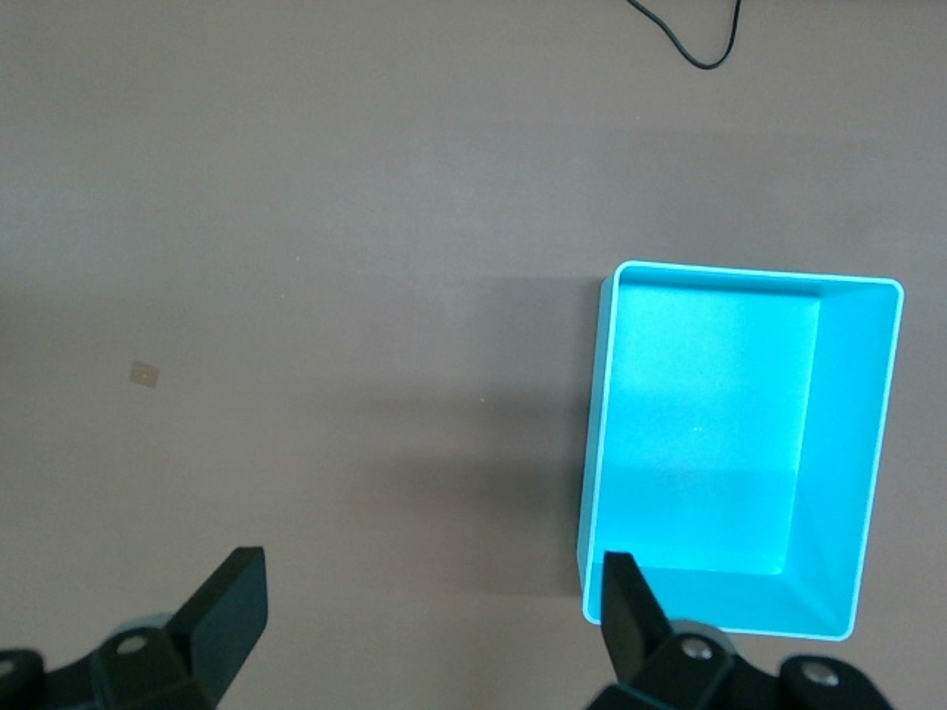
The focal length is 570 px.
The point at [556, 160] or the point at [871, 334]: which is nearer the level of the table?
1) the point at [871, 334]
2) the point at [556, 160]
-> 2
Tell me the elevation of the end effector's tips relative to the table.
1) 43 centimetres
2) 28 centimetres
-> 1
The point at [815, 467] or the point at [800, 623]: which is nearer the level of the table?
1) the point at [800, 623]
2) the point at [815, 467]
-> 2
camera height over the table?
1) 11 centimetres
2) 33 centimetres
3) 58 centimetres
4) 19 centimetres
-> 3
